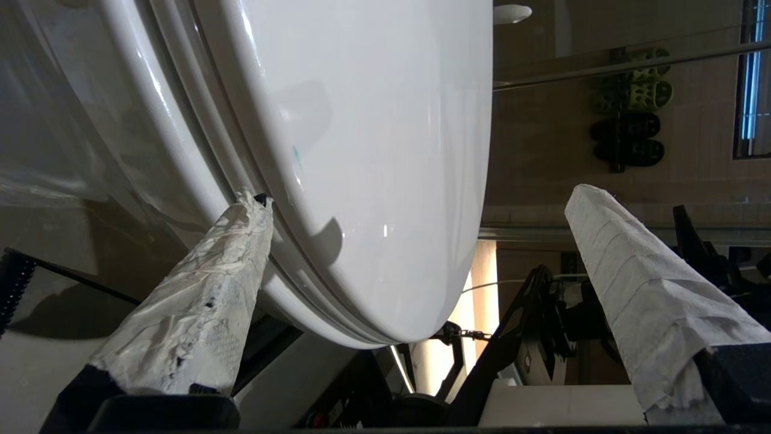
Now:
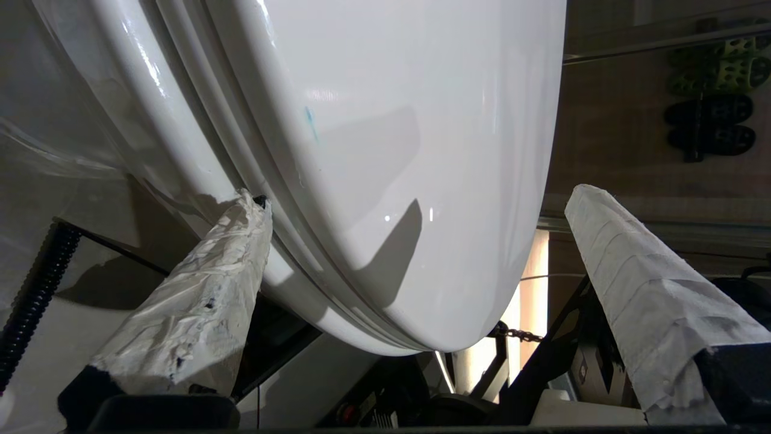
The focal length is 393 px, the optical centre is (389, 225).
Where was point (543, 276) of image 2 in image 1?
[493, 283]
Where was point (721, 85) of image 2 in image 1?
[634, 105]
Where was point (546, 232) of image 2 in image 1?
[493, 242]
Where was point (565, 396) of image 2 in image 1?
[512, 383]
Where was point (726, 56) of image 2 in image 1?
[635, 81]
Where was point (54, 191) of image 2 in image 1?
[6, 221]
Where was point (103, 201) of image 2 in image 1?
[59, 230]
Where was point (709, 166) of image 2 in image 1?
[630, 176]
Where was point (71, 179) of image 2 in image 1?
[25, 209]
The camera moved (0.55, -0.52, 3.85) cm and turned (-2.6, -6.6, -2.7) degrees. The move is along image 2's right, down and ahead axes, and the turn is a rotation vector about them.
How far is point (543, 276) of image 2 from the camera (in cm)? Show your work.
Same point in image 1: (493, 283)
Lens distortion: small
With the camera's turn undone = (493, 283) rotated by (2.6, 6.6, 2.7) degrees = (540, 273)
Disparity in x = 540 - 543 = -3 px, too small to triangulate
Depth by eye ≈ 122.4 cm
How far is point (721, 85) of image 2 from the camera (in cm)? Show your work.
Same point in image 1: (634, 105)
Lens distortion: small
With the camera's turn undone = (634, 105) rotated by (2.6, 6.6, 2.7) degrees = (713, 88)
Disparity in x = 713 - 721 = -8 px, too small to triangulate
Depth by eye ≈ 121.8 cm
